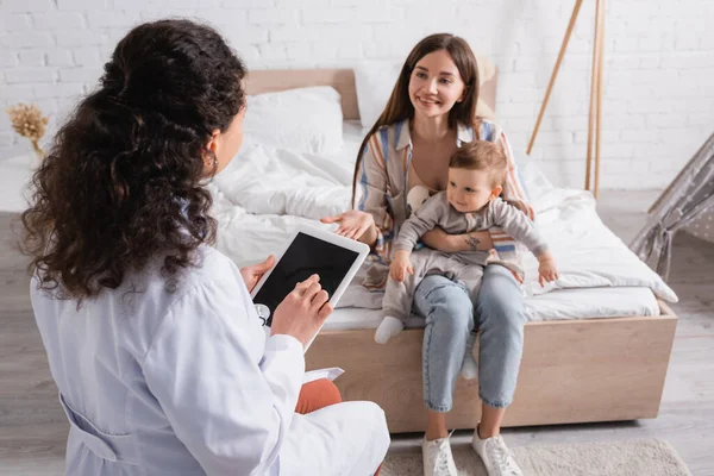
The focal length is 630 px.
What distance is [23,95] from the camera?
286 centimetres

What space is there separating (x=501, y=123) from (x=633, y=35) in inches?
27.8

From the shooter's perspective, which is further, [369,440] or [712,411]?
[712,411]

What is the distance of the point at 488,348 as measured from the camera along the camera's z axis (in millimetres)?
1434

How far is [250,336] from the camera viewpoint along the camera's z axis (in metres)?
0.85

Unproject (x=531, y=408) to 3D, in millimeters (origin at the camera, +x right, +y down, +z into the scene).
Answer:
(451, 442, 1624)

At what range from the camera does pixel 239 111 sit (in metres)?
0.87

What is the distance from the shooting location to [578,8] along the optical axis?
261 centimetres

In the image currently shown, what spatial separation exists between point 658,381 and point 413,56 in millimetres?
1043

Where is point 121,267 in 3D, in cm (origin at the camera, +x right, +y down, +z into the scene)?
(-29, 4, 76)

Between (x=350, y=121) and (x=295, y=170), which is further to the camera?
(x=350, y=121)

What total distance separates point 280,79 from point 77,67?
2.99 feet

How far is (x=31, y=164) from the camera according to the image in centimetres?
259

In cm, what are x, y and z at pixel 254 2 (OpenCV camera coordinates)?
(-45, -103, 276)

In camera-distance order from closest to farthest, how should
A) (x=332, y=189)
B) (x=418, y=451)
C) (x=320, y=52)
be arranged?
(x=418, y=451)
(x=332, y=189)
(x=320, y=52)

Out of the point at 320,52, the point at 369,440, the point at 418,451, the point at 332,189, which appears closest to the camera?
the point at 369,440

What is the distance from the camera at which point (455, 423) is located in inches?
64.1

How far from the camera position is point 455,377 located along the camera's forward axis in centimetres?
146

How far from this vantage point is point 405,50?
288 centimetres

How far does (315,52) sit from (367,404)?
2081 mm

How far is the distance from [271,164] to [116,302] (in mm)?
1551

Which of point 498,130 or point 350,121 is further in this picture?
point 350,121

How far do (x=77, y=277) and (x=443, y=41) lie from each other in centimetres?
107
